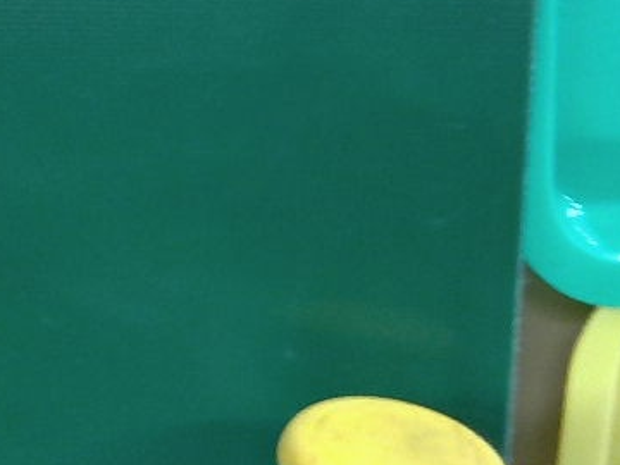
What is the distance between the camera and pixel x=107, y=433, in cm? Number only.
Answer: 16.3
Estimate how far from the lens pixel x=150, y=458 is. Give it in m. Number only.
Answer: 0.165
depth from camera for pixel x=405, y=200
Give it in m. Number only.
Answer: 0.161
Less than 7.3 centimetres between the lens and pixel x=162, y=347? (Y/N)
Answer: N.
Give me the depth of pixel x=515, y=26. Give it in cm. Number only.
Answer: 15.6
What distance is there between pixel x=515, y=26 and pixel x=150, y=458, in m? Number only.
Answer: 0.114
